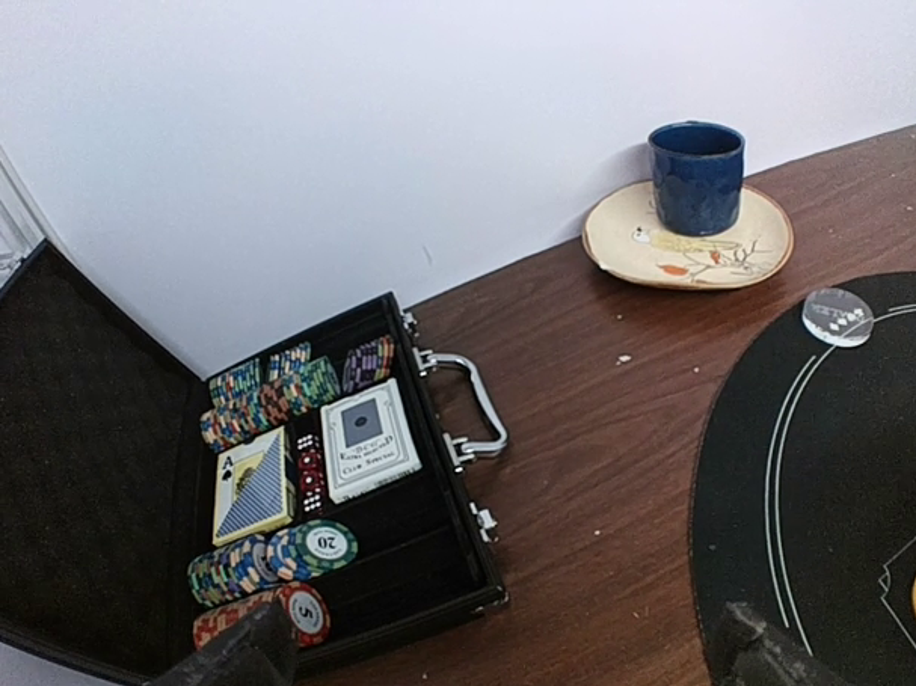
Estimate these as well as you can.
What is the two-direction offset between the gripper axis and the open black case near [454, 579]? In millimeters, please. Left by 26 mm / down by 133 mm
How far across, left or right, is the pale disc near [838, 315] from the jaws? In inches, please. Right by 10.4 in
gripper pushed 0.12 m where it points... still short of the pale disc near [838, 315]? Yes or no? Yes
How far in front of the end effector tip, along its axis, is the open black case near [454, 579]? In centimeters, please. About 14.1 cm
